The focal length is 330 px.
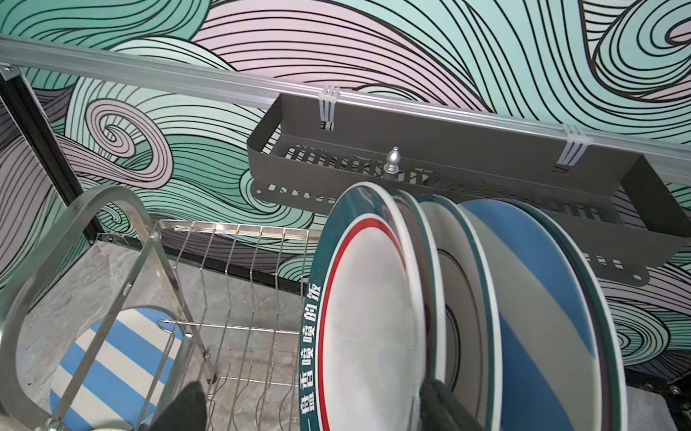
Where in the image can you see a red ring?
[325, 320]

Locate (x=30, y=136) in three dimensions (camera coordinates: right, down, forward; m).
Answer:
(-0.579, -0.136, 0.551)

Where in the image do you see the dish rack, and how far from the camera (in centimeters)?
(4, 335), 16.5 centimeters

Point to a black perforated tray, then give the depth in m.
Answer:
(466, 172), 0.425 m

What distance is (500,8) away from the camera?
34.8 centimetres

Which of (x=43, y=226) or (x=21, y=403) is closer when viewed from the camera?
(x=21, y=403)

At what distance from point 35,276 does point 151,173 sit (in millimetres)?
468

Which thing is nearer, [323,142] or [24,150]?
[323,142]

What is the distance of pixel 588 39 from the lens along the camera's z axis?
0.353 m

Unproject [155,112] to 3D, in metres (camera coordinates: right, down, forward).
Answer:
(-0.310, -0.157, 0.510)

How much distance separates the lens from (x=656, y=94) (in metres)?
0.374

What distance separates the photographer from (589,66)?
0.368 m

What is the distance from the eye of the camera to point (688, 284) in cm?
52.4

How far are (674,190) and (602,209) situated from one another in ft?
0.356

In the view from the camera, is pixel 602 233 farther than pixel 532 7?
No

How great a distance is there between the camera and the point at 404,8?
0.361 metres

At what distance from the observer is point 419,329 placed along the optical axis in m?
0.141

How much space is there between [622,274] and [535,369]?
234 mm

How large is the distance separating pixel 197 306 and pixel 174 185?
0.733 ft

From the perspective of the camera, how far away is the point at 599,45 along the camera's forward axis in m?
0.354

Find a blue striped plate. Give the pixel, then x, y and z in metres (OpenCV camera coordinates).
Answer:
[542, 306], at (0.094, 0.041, 0.174)
